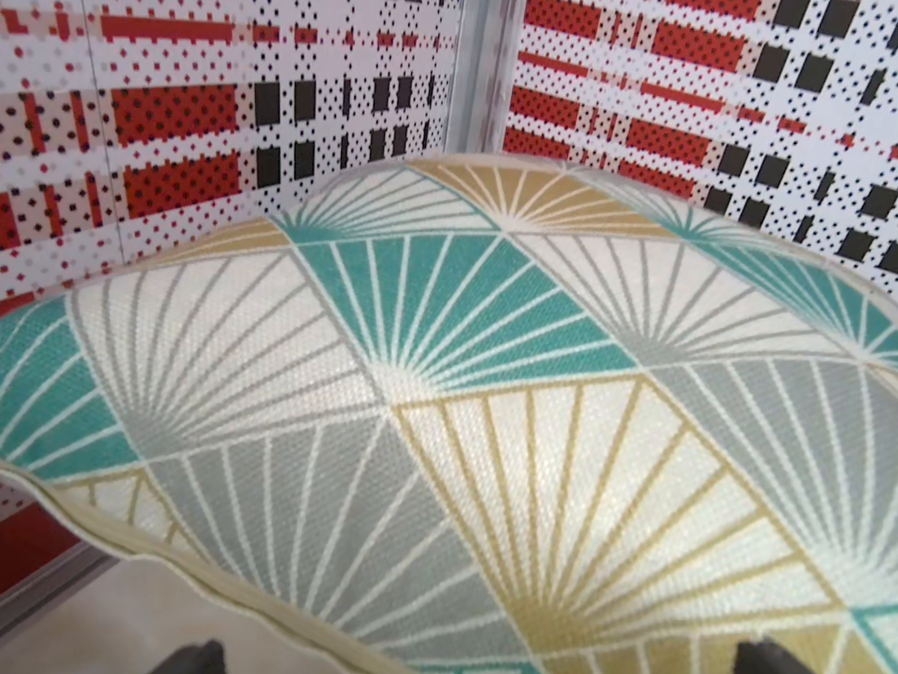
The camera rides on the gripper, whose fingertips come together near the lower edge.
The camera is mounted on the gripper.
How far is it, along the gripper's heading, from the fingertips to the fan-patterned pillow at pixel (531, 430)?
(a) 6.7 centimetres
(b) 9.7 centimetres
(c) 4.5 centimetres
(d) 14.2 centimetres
(a) 6.7 centimetres
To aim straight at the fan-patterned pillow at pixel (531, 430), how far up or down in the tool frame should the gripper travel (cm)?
Up 0.3 centimetres.
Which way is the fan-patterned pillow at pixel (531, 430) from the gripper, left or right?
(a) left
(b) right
(b) right
